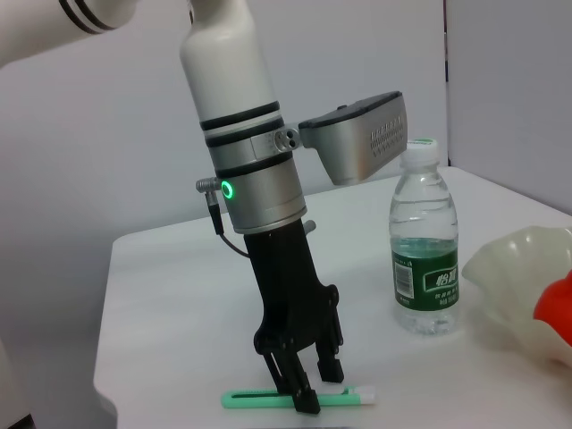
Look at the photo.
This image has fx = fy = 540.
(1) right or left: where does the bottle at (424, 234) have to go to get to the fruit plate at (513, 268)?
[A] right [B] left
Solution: A
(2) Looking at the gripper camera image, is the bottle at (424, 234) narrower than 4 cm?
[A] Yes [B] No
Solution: B
